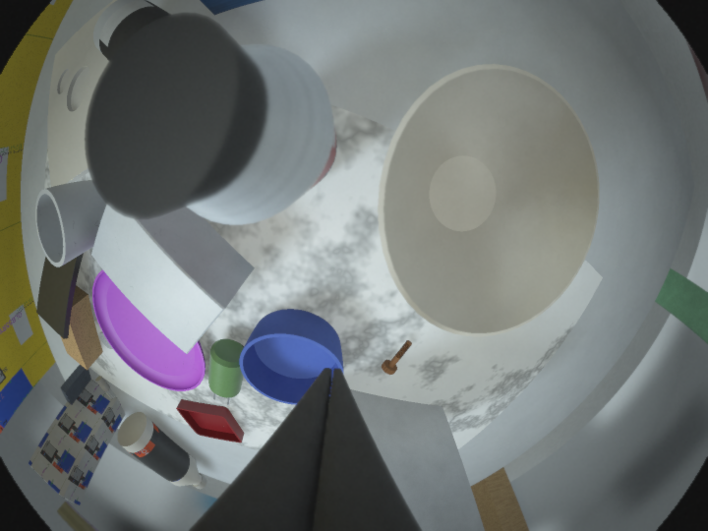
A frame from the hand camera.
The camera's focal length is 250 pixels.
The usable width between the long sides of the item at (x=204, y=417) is 54 millimetres.
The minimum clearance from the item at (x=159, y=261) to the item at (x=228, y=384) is 21 millimetres.
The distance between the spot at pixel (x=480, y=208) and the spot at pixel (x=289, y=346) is 156 millimetres.
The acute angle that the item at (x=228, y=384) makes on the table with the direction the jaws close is 66°.
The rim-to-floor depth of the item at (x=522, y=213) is 54 millimetres.
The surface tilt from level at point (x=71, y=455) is 90°.
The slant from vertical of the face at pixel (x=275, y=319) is 4°.
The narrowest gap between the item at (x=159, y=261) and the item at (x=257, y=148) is 42 millimetres.
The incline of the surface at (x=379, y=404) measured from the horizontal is 90°.
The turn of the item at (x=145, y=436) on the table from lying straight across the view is 77°.
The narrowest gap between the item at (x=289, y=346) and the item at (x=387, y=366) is 32 millimetres.
